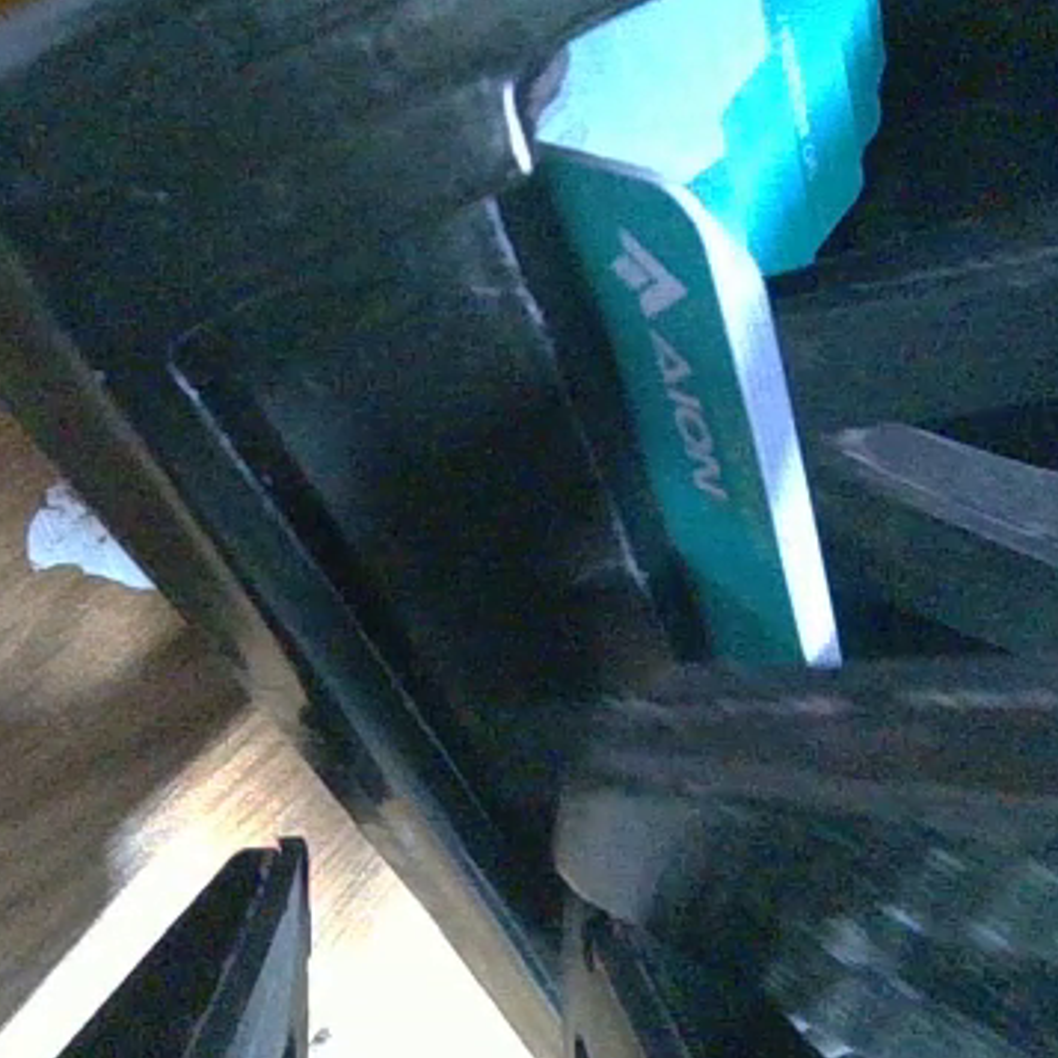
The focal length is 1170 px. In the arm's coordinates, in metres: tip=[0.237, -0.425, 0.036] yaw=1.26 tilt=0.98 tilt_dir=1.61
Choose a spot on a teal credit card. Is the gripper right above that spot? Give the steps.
Teal credit card: at (680, 294)
Where the gripper would land: (431, 918)
Gap right in the picture ≈ -0.019 m (as if seen from straight overhead; perspective puts the point's pixel right of the landing spot)
Gap up in the picture ≈ 0.050 m
Picture right, in the arm's axes = (cos(yaw), sin(yaw)) = (cos(1.26), sin(1.26)) = (0.306, 0.952)
Picture up, in the arm's axes = (-sin(yaw), cos(yaw)) = (-0.952, 0.306)
Move = gap right × picture right + gap up × picture up = -0.019 × (0.306, 0.952) + 0.050 × (-0.952, 0.306) = (-0.053, -0.003) m
New position = tip + move = (0.237, -0.425) + (-0.053, -0.003) = (0.184, -0.428) m
Distance to move = √((-0.053)² + (-0.003)²) = 0.053 m
Lined up (within 0.02 m)? 0.053 ≥ 0.02, so no
